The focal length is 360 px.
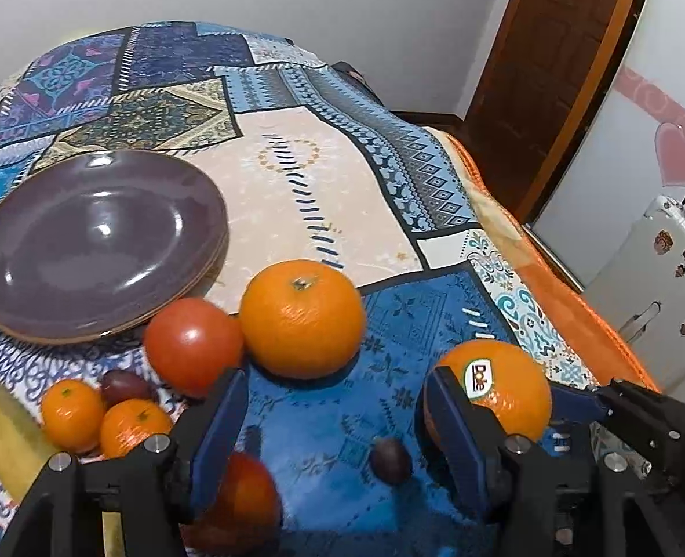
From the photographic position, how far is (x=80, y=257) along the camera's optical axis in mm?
191

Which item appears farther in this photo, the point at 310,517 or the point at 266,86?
the point at 266,86

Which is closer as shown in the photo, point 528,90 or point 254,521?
point 254,521

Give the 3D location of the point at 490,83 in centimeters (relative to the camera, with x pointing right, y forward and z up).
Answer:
(89.7, 179.2, 117.8)

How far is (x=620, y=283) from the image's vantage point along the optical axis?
677 mm

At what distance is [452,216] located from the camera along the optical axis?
29.3 cm

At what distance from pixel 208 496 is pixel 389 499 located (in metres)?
0.107

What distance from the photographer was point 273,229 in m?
0.251

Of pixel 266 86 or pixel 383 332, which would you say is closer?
pixel 383 332

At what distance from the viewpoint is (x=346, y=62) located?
1.517 meters

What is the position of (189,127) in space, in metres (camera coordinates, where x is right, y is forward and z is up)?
(-0.178, 0.362, 0.177)

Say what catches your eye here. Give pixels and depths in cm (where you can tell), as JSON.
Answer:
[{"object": "big mandarin", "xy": [303, 317], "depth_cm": 16.4}, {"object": "tomato", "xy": [193, 343], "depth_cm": 14.4}, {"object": "red-orange fruit", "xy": [246, 500], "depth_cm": 10.4}, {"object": "small dark plum", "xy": [390, 459], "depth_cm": 15.2}, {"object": "white fridge", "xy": [657, 279]}, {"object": "brown door", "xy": [558, 36], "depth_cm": 129.0}]

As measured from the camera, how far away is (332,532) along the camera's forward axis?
128 mm

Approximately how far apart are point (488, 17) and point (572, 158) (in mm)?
1251

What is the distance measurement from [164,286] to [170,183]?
109 millimetres

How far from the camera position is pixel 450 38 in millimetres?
1625

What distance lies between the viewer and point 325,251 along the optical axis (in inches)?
9.63

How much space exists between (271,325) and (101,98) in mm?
458
